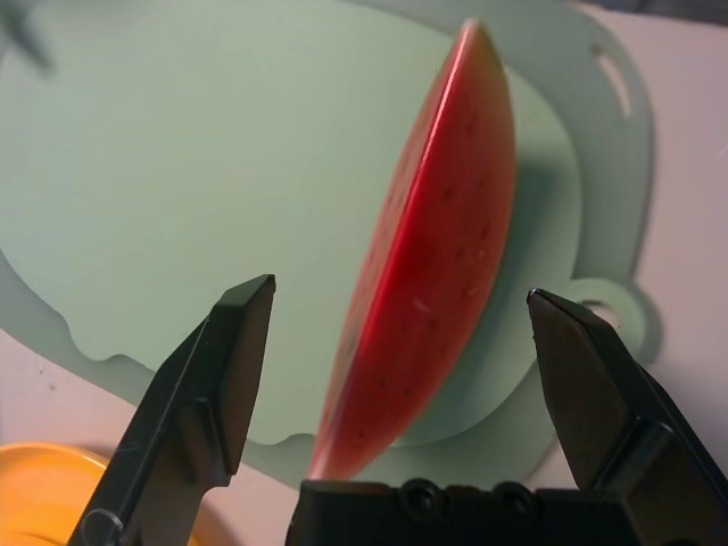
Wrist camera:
1. Estimate depth: the spot at x=218, y=373. (Unit: cm) Roughly is fine.
8 centimeters
2. the spot at x=644, y=54 further than 12 centimeters from cam
Return a boolean.
True
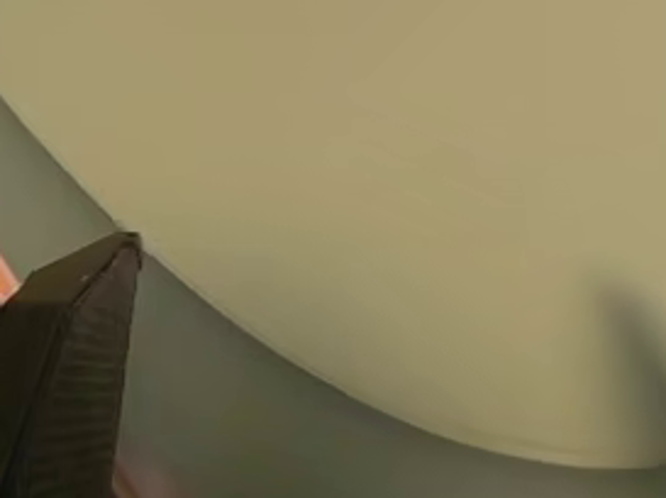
3. Estimate depth: the spot at x=359, y=152. (Unit: cm) Roughly is fine.
18 centimeters
4. the spot at x=647, y=416 further than 30 centimeters from cam
Return a boolean.
False
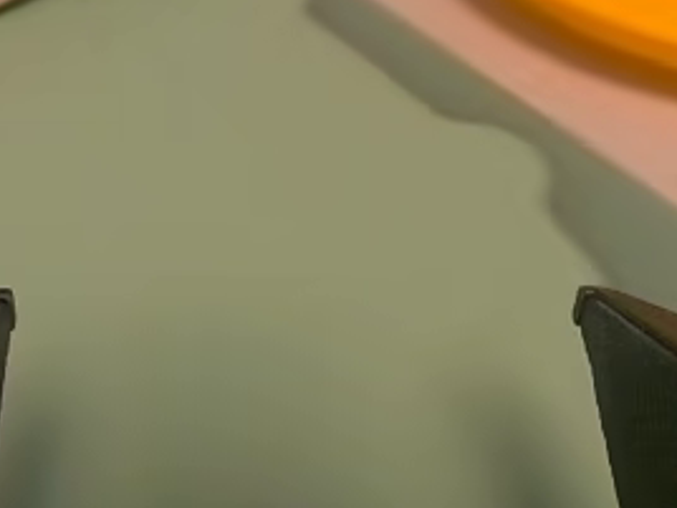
5. Estimate depth: the spot at x=41, y=387. (Unit: cm) Roughly is fine.
17 centimeters
6. the spot at x=243, y=120 further than 40 centimeters from cam
Return a boolean.
False
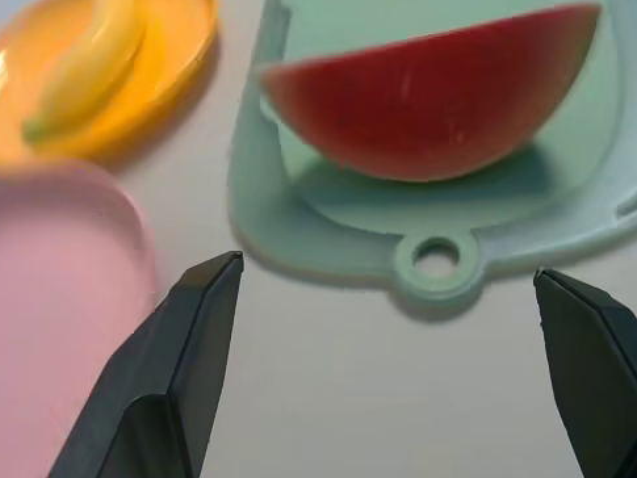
7. Estimate depth: the spot at x=280, y=221. (Unit: cm) Roughly is fine.
26 centimeters
8. the spot at x=269, y=198 further than 16 centimeters from cam
Return a boolean.
True
